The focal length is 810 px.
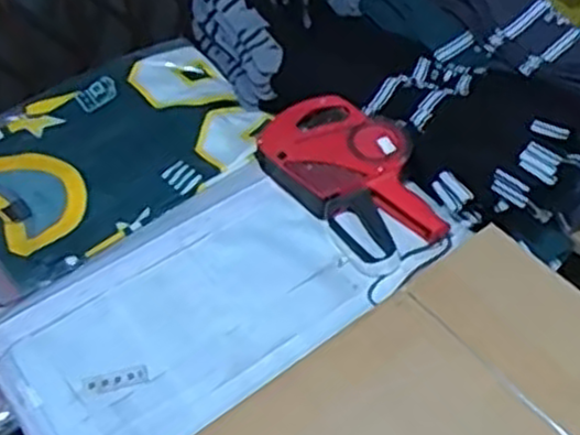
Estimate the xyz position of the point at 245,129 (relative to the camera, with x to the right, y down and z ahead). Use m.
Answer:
(-0.055, -0.109, 1.010)

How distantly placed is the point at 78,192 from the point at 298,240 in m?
0.27

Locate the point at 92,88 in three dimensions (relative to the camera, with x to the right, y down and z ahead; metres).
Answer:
(-0.253, -0.165, 1.043)

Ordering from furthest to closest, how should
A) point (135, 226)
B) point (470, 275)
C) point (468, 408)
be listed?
1. point (135, 226)
2. point (470, 275)
3. point (468, 408)

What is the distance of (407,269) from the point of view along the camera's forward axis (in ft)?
2.70

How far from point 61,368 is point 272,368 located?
200 mm

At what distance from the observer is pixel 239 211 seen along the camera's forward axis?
0.88 meters

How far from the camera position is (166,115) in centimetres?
101.9

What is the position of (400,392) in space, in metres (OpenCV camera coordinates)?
(0.098, 0.156, 0.719)

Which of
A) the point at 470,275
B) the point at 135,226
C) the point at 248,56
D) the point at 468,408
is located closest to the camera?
the point at 468,408

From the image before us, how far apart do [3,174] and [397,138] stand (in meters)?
0.46

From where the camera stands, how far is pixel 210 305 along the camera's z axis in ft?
2.69

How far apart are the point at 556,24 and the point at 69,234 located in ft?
2.32

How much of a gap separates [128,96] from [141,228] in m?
0.23

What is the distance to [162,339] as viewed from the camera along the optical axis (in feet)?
2.60

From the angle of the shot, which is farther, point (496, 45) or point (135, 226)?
point (496, 45)

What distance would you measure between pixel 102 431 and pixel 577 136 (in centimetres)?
63.0

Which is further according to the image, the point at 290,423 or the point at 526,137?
the point at 526,137

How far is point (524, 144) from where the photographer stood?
2.897 ft

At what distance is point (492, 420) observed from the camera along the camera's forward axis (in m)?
0.69

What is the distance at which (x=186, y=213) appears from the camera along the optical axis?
892 mm

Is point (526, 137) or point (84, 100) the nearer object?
point (526, 137)

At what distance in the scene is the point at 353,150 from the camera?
87.6 cm
